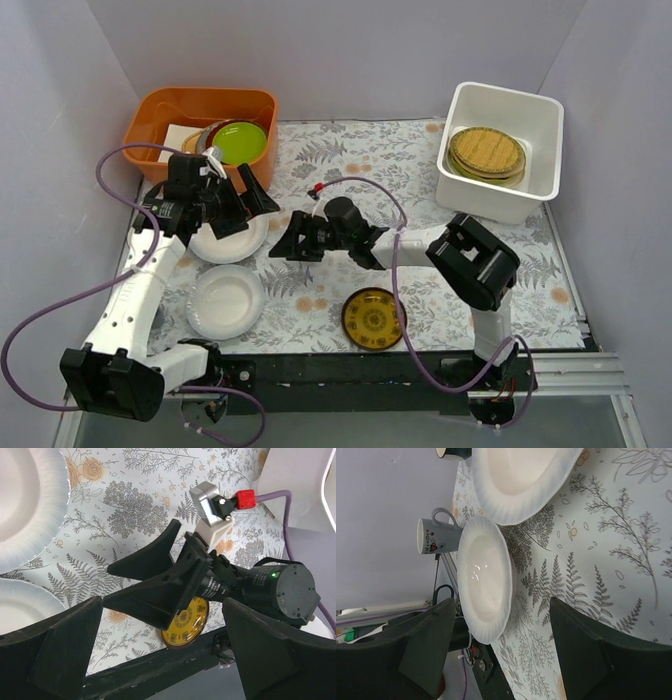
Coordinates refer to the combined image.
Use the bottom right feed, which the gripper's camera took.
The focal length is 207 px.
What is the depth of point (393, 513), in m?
0.49
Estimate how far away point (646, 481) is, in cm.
13.8
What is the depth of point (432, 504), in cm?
51.8
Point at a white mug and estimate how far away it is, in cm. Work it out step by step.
Location: (433, 535)
Opposite edges: (439, 508), (439, 553)
Size in pixels = 553 - 508 = 45 px
Real size ≈ 8.7 cm
Distance from the camera = focal length * real size / size in pixels = 207 * 8.7 / 45 = 40.0 cm
